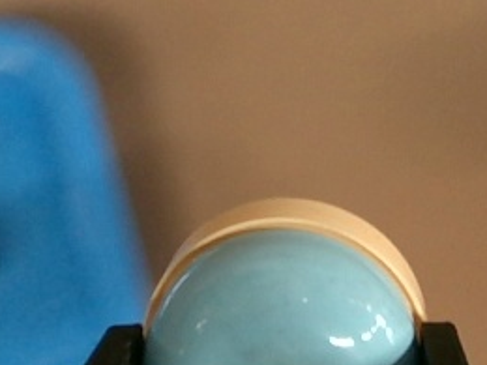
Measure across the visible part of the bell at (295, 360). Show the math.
Actual size ~ 5.4 cm
Opposite edges: (145, 360), (418, 360)
Size in pixels = 418 - 145 = 273 px
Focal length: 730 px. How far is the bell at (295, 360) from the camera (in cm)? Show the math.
Depth = focal length * actual size / size in pixels = 730 * 5.4 / 273 = 14.4 cm
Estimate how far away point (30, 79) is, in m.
0.30
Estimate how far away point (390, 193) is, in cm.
34.8
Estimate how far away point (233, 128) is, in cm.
32.7
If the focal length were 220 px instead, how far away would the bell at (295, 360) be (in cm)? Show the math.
Depth = focal length * actual size / size in pixels = 220 * 5.4 / 273 = 4.4 cm
